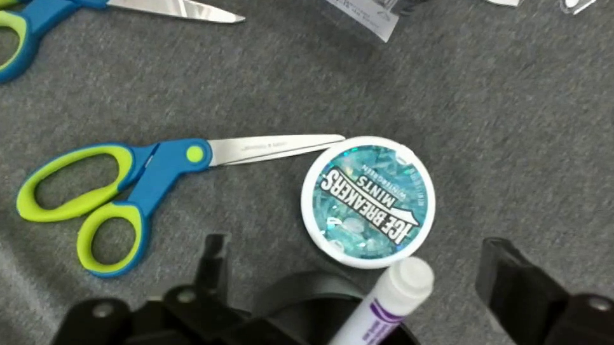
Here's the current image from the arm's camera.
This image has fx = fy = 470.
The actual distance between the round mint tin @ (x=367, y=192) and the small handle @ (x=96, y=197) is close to 16.4 centimetres.
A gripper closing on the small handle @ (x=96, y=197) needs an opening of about 4.0 centimetres.
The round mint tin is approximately 7.7 centimetres in width.
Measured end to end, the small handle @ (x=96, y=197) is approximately 7.9 centimetres.
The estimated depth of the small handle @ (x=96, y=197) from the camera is 28.6 centimetres.
